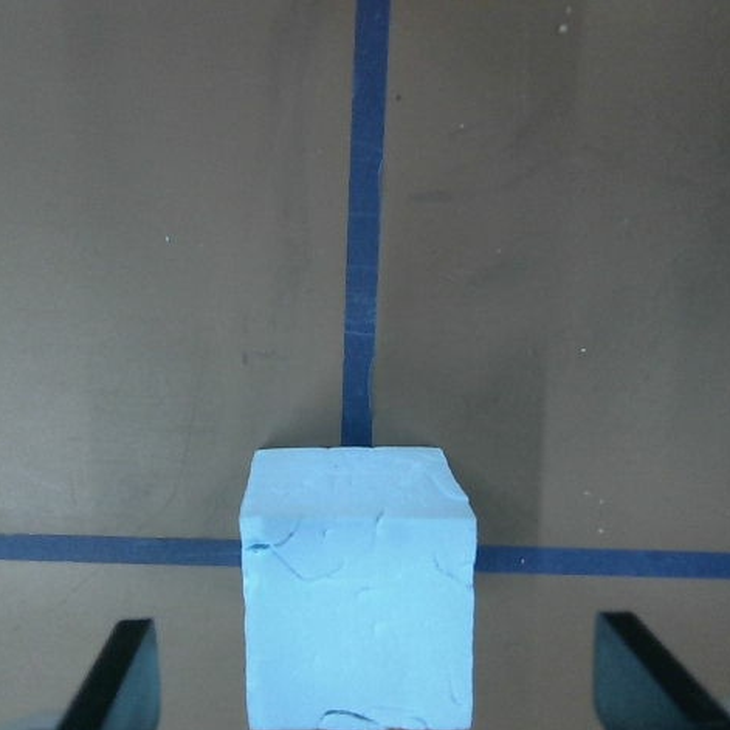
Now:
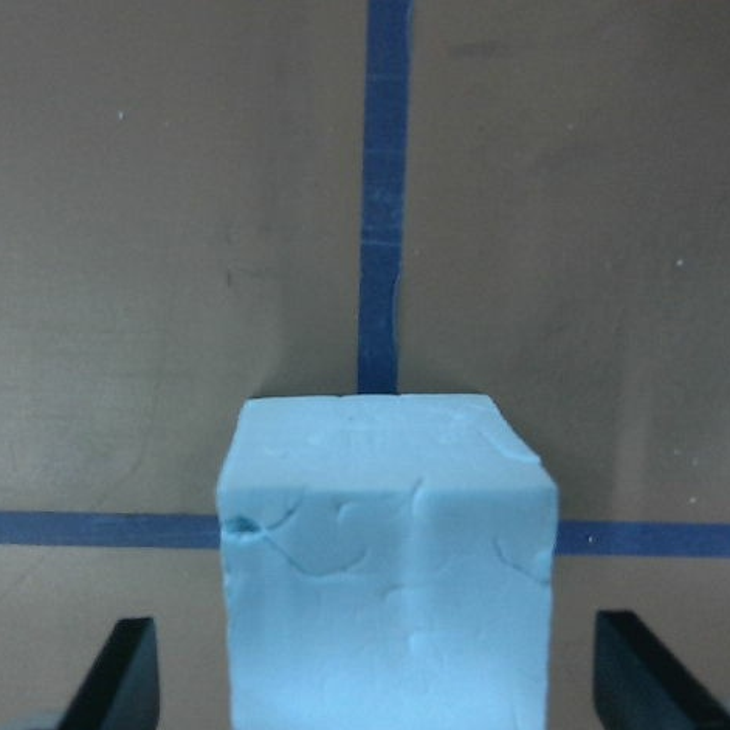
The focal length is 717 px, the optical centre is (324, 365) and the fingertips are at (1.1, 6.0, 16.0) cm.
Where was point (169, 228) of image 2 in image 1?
[201, 320]
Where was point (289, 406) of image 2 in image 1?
[289, 456]
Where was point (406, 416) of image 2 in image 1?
[377, 464]
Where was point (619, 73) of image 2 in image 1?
[533, 213]
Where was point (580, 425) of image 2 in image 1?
[512, 472]
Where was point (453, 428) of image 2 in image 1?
[410, 474]
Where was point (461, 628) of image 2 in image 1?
[411, 618]
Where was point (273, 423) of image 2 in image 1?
[278, 469]
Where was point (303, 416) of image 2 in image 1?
[300, 463]
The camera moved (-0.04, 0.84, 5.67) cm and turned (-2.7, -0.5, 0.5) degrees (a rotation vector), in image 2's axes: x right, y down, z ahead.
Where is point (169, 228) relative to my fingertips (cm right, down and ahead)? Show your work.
In image 1: (201, 320)
Lens distortion: small
Without the rotation = (201, 320) rotated by (2.7, 0.5, -0.5) degrees = (206, 287)
Parallax in y = 287 - 228 = 59 px
Pixels from centre = 287 - 365 = -78 px
Depth = (focal length * move down - pixels from centre * move ahead) / parallax = (717 * 0.84 - (-78) * 5.67) / 59 = (602.28 - (-442.26)) / 59 = 1044.54 / 59 = 17.7 cm
Right of the camera = (x - centre x) * depth / focal length = (169 - 324) * 17.7 / 717 = -3.8 cm
Down from the camera = (y - centre y) * depth / focal length = (228 - 365) * 17.7 / 717 = -3.4 cm
From the fingertips = (right, down, depth) - fingertips = (-3.8, -3.4, 17.7) - (1.1, 6.0, 16.0) = (-4.9, -9.4, 1.7) cm
Would closing now pinch that exact spot? no
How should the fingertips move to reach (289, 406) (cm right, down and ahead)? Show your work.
In image 1: (289, 456)
Lens distortion: small
Without the rotation = (289, 456) rotated by (2.7, 0.5, -0.5) degrees = (296, 422)
Parallax in y = 422 - 406 = 16 px
Pixels from centre = 422 - 365 = 57 px
Depth = (focal length * move down - pixels from centre * move ahead) / parallax = (717 * 0.84 - 57 * 5.67) / 16 = (602.28 - 323.19) / 16 = 279.09 / 16 = 17.4 cm
Right of the camera = (x - centre x) * depth / focal length = (289 - 324) * 17.4 / 717 = -0.8 cm
Down from the camera = (y - centre y) * depth / focal length = (406 - 365) * 17.4 / 717 = 1.0 cm
From the fingertips = (right, down, depth) - fingertips = (-0.8, 1.0, 17.4) - (1.1, 6.0, 16.0) = (-1.9, -5.0, 1.4) cm
Would closing now pinch that exact spot? no
